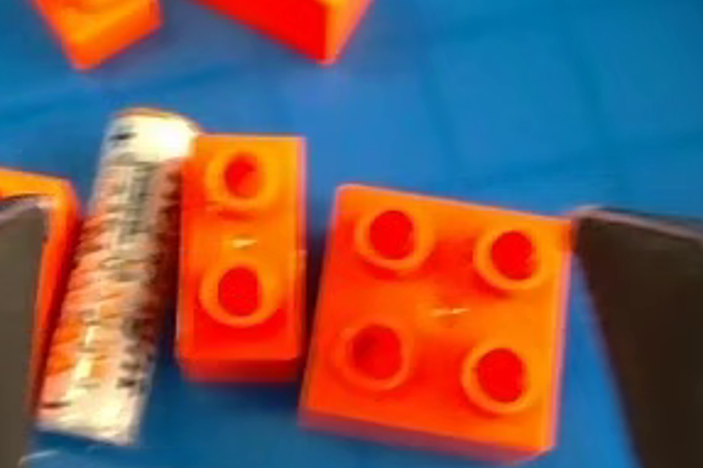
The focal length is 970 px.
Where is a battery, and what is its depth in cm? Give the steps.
Position in the image: (101, 356)
Edges: (84, 437), (152, 111)
Span in pixels = sqrt((152 - 84)^2 + (437 - 111)^2) = 333 px
Physical span: about 4.7 cm
Distance from the camera = focal length * physical span / span in pixels = 970 * 4.7 / 333 = 13.7 cm
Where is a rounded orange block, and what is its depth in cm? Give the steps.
Position in the image: (439, 332)
Edges: (319, 304), (561, 344)
Span in pixels = sqrt((561 - 319)^2 + (344 - 304)^2) = 245 px
Physical span: about 3.0 cm
Distance from the camera = focal length * physical span / span in pixels = 970 * 3.0 / 245 = 11.9 cm
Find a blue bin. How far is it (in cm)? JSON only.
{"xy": [652, 3], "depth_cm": 15.8}
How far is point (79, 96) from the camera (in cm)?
15.3
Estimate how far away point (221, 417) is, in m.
0.136
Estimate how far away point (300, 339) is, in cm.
12.8
